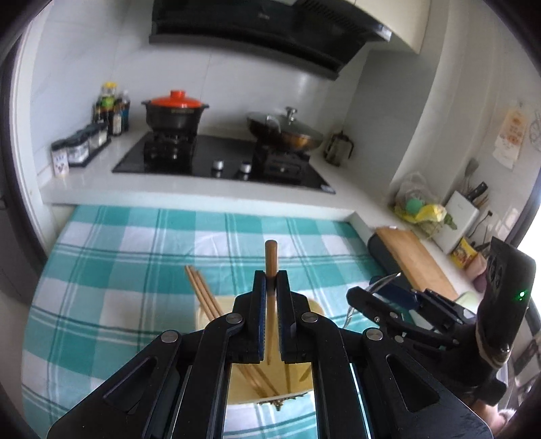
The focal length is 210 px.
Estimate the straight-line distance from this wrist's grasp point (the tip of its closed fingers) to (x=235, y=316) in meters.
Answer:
0.053

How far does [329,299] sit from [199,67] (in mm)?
1019

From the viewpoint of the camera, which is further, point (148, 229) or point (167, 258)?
point (148, 229)

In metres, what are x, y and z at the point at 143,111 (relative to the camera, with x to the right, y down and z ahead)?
(-0.593, -0.530, 0.752)

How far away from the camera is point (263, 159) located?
765 mm

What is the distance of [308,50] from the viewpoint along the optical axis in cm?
65.7

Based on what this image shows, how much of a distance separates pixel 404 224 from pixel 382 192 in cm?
17.1

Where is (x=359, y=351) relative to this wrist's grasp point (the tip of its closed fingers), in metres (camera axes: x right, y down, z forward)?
(0.034, 0.013, -0.068)

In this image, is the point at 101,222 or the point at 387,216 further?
the point at 387,216

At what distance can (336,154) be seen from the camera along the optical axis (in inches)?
40.69

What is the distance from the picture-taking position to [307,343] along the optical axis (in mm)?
69

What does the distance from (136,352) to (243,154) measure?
739mm

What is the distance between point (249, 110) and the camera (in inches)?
35.69

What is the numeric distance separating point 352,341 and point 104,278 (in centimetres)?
42.3

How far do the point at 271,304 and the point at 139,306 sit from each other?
0.295 m

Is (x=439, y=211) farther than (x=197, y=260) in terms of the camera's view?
Yes

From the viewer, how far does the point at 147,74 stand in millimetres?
645

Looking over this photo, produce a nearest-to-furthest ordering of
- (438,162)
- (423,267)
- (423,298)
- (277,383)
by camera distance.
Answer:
(423,298) < (277,383) < (423,267) < (438,162)

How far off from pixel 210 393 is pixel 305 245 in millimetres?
518

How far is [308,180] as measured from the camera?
0.759m

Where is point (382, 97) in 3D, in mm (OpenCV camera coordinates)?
(542, -605, 754)

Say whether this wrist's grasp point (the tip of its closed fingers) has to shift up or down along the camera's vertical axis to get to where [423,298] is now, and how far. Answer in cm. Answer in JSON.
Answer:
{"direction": "down", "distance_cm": 3.7}

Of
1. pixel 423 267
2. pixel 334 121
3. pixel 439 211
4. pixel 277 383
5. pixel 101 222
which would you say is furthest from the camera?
pixel 334 121

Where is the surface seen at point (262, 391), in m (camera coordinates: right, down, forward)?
(-0.009, 0.243, 0.230)

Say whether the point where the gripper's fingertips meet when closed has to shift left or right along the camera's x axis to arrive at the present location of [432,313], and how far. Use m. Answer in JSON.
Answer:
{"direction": "right", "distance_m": 0.156}

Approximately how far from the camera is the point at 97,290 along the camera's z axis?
0.274 m

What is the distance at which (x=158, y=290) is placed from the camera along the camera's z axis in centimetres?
33.0
